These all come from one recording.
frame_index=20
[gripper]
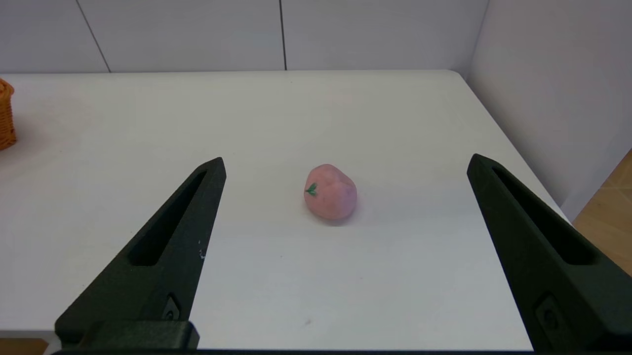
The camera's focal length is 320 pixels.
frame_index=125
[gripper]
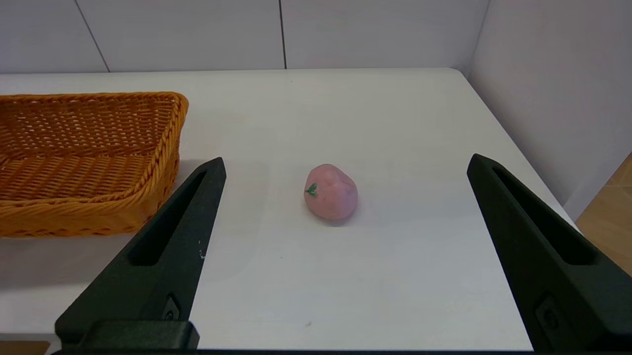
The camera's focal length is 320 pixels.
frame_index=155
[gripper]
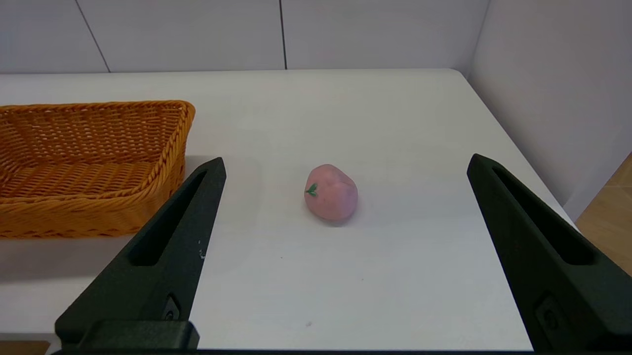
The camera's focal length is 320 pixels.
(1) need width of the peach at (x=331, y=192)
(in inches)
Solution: My estimate is 2.2 inches.
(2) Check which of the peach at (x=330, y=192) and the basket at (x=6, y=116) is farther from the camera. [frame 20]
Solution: That's the basket.
